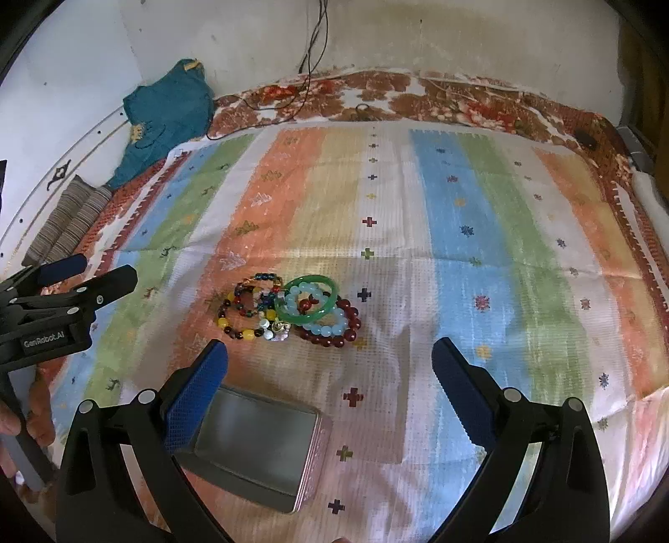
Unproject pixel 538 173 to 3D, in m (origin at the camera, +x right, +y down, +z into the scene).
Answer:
(0.451, -0.220, 0.401)

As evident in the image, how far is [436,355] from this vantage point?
0.352 ft

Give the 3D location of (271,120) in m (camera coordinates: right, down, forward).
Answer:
(-0.183, -0.450, 0.644)

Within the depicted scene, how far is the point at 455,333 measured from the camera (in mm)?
253

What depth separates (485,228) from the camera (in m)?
0.329

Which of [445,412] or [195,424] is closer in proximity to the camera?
[195,424]

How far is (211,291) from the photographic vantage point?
0.328 m

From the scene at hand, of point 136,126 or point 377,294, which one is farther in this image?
point 136,126

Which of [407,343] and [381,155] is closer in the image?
[407,343]

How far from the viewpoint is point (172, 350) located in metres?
0.276

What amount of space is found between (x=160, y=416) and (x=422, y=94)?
0.852m

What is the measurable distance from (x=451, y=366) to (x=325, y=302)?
0.201 m

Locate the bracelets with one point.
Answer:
(293,309)

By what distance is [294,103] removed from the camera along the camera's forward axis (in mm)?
670

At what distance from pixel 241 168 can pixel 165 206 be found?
19.6 centimetres

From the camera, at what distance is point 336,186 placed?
16.40 inches

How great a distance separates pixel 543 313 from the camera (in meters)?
0.242

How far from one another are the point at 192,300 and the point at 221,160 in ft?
1.291

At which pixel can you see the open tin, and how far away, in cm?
[255,451], 20.2 cm
